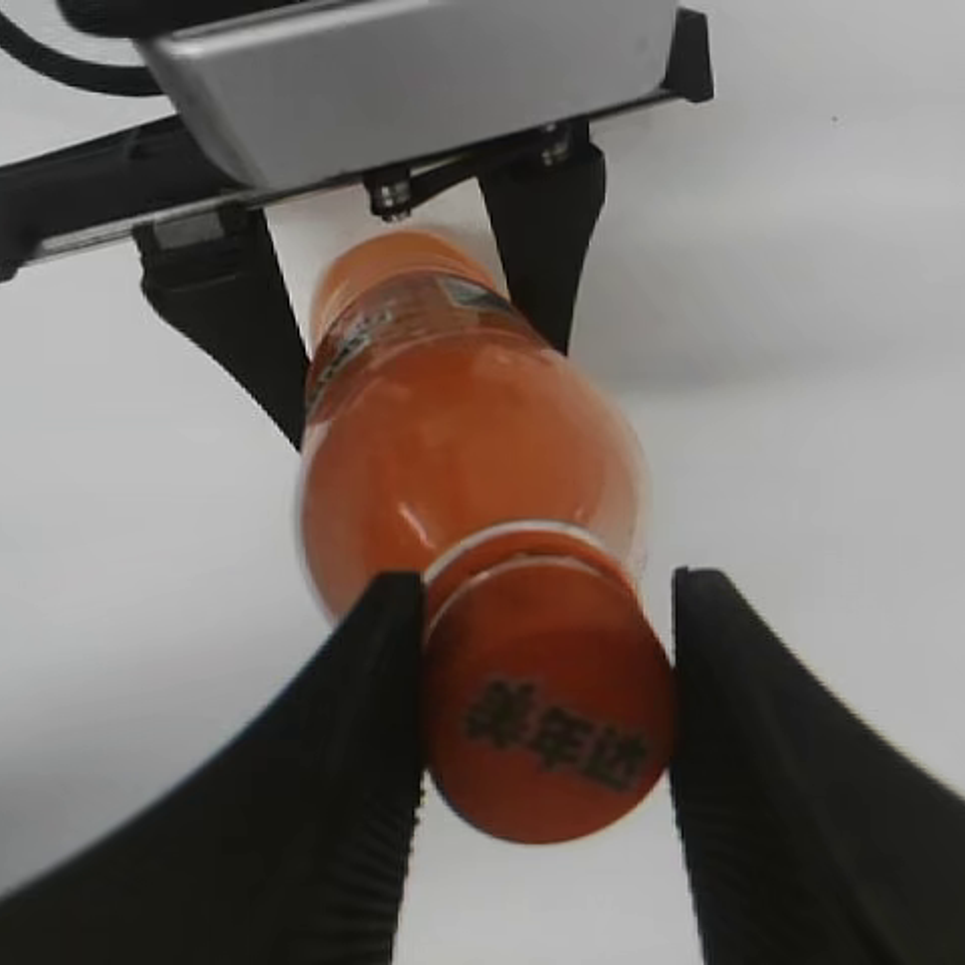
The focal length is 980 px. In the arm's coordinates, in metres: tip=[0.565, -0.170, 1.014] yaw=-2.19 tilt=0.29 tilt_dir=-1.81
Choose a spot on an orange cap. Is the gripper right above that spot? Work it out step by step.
Orange cap: at (549, 712)
Going straight down, the gripper lands at: (552, 653)
Error right in the image ≈ -0.006 m
Error up in the image ≈ 0.005 m, after correcting for the viewing angle (in raw pixels, the point is below the landing spot)
Image right, in the arm's axes = (cos(yaw), sin(yaw)) = (cos(-2.19), sin(-2.19)) = (-0.580, -0.814)
Image up, in the arm's axes = (-sin(yaw), cos(yaw)) = (0.814, -0.580)
Move = error right × image right + error up × image up = -0.006 × (-0.580, -0.814) + 0.005 × (0.814, -0.580) = (0.008, 0.002) m
Target = tip + move = (0.565, -0.170) + (0.008, 0.002) = (0.573, -0.168) m
Length of the move = √(0.008² + 0.002²) = 0.008 m
Lined up (within 0.02 m)? 0.008 < 0.02, so yes
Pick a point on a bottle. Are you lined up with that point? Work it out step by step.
Bottle: at (469, 463)
Going straight down, the gripper lands at: (552, 653)
Error right in the image ≈ -0.006 m
Error up in the image ≈ 0.018 m
Image right, in the arm's axes = (cos(yaw), sin(yaw)) = (cos(-2.19), sin(-2.19)) = (-0.580, -0.814)
Image up, in the arm's axes = (-sin(yaw), cos(yaw)) = (0.814, -0.580)
Move = error right × image right + error up × image up = -0.006 × (-0.580, -0.814) + 0.018 × (0.814, -0.580) = (0.018, -0.006) m
Target = tip + move = (0.565, -0.170) + (0.018, -0.006) = (0.583, -0.176) m
Length of the move = √(0.018² + (-0.006)²) = 0.019 m
Lined up (within 0.02 m)? 0.019 < 0.02, so yes
